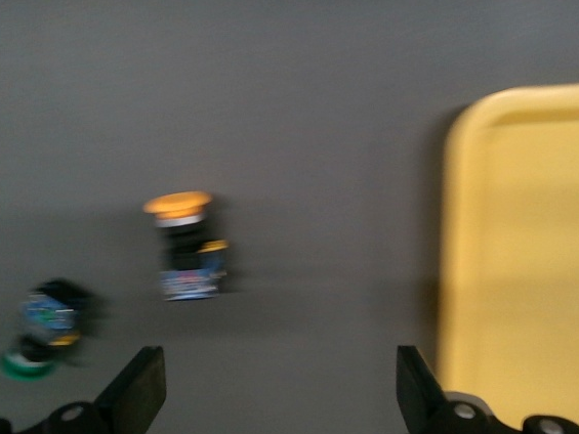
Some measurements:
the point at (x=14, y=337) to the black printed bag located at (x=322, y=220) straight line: Not visible
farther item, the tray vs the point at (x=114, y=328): The point at (x=114, y=328)
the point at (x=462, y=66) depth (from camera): 27 cm
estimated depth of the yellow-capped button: 29 cm
